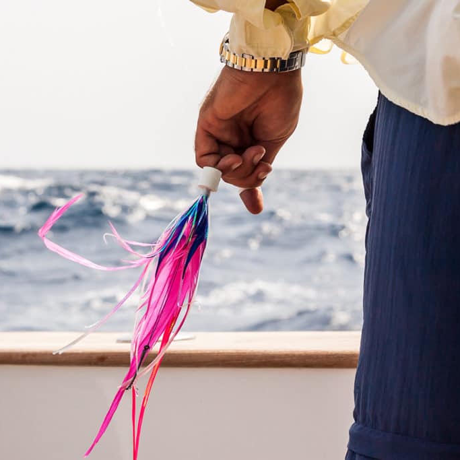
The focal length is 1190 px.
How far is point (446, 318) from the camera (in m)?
0.774
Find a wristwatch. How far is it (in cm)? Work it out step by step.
Location: (260, 61)
Opposite edges: (219, 55), (304, 64)
Span in pixels = √((304 - 219)² + (64 - 55)²) = 85 px
Real span ≈ 6.7 cm
Depth = focal length · real span / span in pixels = 1190 · 6.7 / 85 = 93.8 cm
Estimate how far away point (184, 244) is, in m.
1.011
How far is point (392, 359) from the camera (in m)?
0.794
